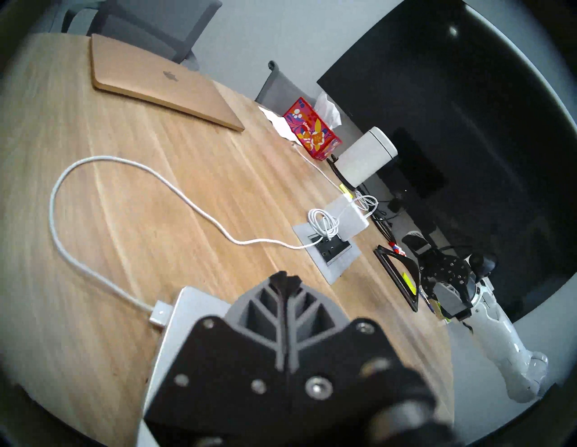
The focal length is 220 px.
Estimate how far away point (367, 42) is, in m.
1.04
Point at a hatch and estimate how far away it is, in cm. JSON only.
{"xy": [335, 262], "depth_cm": 42.6}
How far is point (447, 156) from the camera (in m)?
0.90
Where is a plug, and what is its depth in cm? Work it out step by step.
Position in the image: (161, 313)
Edges: (155, 326), (165, 303)
Apparent span = √((165 − 155)² + (326 − 303)²) = 25 px
Actual span ≈ 1.7 cm
Depth = focal length × actual span ÷ apparent span = 220 × 1.7 ÷ 25 = 15.0 cm
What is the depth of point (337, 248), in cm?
47.7
